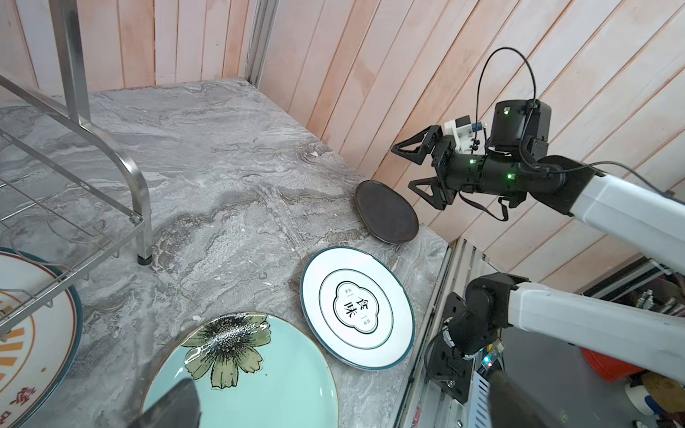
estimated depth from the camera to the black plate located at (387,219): 66.3 centimeters
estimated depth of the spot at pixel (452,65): 64.6 centimeters
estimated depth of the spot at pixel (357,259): 52.2 centimeters
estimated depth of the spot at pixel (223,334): 34.1 centimeters
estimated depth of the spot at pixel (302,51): 77.8 centimeters
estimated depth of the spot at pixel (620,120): 55.5 centimeters
